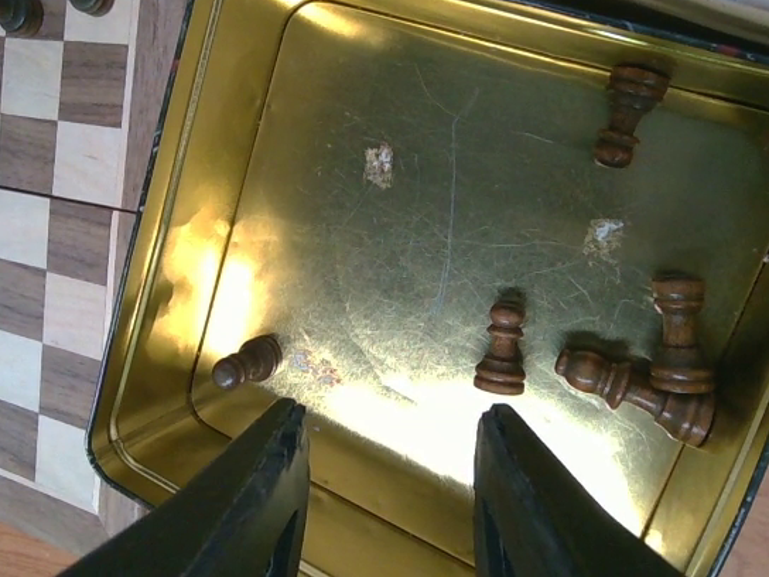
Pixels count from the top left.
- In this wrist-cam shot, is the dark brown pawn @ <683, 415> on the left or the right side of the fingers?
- right
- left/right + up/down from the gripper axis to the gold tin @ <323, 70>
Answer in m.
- left 0.027 m, up 0.035 m
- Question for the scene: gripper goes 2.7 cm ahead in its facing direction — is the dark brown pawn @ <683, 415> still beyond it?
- yes
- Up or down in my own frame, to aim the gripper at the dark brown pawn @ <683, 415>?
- down
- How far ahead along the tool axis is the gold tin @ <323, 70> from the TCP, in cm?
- approximately 12.9 cm
